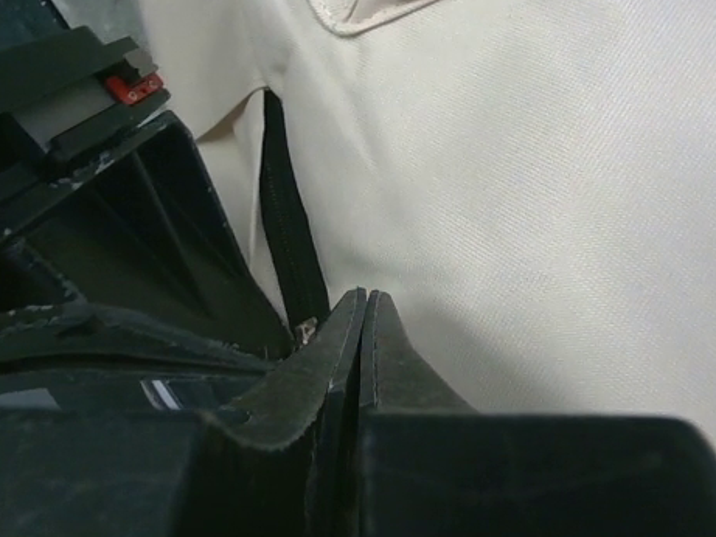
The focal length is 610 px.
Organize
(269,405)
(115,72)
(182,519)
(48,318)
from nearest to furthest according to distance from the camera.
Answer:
1. (182,519)
2. (269,405)
3. (48,318)
4. (115,72)

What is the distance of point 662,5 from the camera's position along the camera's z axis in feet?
0.50

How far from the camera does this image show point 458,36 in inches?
6.75

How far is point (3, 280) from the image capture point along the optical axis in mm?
108

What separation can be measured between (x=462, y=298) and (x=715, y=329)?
61mm

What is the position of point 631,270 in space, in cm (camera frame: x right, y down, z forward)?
(6.7, 0.1, 14.7)

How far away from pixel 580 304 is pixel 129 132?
0.379ft

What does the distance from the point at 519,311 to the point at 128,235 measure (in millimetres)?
98

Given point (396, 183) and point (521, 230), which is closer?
point (521, 230)

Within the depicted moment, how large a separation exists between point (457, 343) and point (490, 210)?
36 mm

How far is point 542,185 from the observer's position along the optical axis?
0.508ft

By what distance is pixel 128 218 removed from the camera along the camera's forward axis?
150mm

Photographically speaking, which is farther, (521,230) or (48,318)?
(521,230)

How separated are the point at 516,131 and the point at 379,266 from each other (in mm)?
55

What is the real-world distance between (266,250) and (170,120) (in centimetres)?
6.0

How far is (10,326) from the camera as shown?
0.11 metres

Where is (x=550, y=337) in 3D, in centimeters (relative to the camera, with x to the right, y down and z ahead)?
(4.7, 1.7, 14.9)

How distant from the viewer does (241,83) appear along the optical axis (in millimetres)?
228

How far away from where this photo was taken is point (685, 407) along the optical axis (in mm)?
141

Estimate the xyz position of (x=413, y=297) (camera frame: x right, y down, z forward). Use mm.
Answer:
(16, 8, 170)

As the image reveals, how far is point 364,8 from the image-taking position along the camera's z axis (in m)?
0.18

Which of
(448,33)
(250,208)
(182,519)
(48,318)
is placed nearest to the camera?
(182,519)
